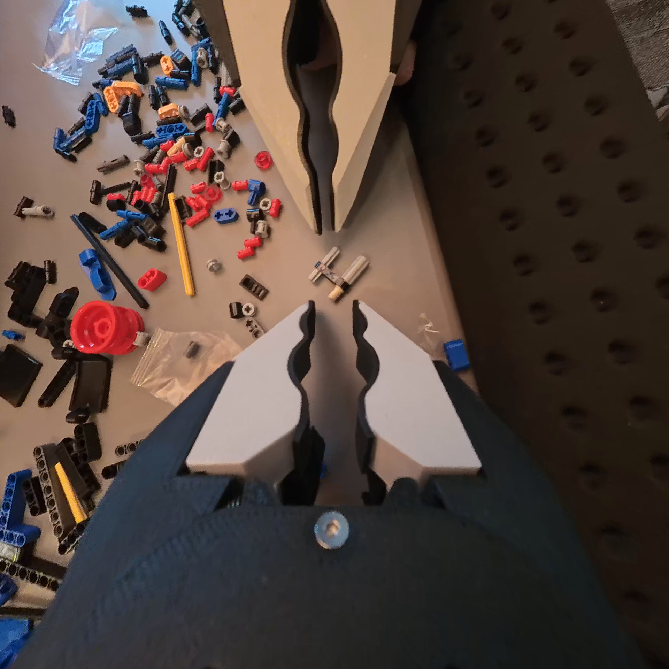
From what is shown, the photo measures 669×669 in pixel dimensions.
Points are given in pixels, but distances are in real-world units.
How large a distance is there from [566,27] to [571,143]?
60 millimetres

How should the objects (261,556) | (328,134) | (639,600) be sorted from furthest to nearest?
(328,134), (639,600), (261,556)

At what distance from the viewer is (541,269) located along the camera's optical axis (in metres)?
0.12

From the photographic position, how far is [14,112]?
0.743 ft

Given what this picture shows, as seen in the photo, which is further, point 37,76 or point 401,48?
point 37,76

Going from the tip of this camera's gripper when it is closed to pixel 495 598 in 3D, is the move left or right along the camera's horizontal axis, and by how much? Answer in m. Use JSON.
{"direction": "right", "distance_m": 0.024}

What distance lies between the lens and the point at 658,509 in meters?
0.10

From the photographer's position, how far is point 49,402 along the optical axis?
0.18 meters

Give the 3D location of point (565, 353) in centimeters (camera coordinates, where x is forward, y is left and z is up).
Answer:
(11.5, -9.5, -0.8)

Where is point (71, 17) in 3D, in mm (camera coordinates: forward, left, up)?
(202, 189, 228)

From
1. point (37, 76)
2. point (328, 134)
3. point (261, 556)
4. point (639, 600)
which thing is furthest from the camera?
point (37, 76)

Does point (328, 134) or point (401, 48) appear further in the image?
point (328, 134)

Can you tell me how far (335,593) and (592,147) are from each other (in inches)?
7.24

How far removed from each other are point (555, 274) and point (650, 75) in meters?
1.28

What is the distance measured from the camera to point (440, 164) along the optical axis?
0.462 ft

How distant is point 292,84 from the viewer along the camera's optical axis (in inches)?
4.34

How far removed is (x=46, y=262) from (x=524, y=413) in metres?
0.30

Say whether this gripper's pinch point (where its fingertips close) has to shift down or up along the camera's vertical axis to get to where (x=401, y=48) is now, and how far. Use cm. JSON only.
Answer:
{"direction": "up", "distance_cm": 8.9}

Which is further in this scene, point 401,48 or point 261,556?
point 401,48

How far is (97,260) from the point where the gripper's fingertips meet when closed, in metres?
0.17

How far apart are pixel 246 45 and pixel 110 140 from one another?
0.544 feet

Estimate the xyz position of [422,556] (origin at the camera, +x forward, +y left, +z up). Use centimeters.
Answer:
(4.6, -1.4, -3.6)

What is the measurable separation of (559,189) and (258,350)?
0.15 meters

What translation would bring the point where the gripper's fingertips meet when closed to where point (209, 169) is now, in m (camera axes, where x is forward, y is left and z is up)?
(0.027, 0.080, 0.090)

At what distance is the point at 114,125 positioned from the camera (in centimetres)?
20.5

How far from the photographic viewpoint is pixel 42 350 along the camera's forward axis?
19.1 centimetres

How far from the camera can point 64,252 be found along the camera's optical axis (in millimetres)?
199
